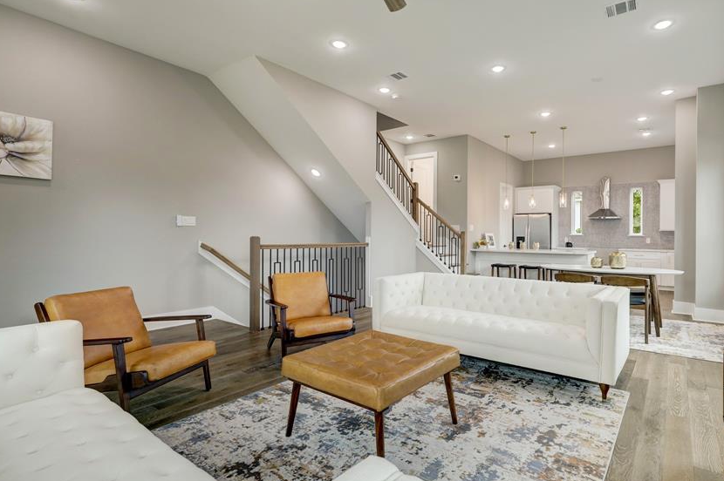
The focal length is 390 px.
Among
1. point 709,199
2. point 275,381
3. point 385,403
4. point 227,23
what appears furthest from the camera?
point 709,199

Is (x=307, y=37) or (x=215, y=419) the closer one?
(x=215, y=419)

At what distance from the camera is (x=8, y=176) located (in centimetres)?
414

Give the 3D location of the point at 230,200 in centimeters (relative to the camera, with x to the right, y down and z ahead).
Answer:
(-190, -59, 591)

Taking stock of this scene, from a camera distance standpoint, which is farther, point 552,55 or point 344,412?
point 552,55

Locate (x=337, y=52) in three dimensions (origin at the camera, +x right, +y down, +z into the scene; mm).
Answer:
(-274, -2208, 4575)

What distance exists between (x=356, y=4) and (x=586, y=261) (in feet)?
17.4

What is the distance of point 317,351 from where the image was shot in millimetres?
2550

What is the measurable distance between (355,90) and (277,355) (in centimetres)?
385

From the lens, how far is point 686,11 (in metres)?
3.37

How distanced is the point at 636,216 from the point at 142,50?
33.5 feet

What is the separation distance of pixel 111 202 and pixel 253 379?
9.72 ft

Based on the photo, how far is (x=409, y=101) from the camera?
20.2ft

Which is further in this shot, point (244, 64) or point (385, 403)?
point (244, 64)

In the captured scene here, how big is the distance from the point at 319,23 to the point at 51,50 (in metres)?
2.84

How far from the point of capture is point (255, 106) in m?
5.66

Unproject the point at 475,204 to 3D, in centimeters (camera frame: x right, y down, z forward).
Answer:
(253, -80, 838)

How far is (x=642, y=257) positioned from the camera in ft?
28.2

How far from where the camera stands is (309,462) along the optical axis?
6.92 ft

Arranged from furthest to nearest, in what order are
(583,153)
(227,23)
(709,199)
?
1. (583,153)
2. (709,199)
3. (227,23)

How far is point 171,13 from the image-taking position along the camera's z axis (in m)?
3.97

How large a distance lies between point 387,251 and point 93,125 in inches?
169

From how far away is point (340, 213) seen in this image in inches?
286
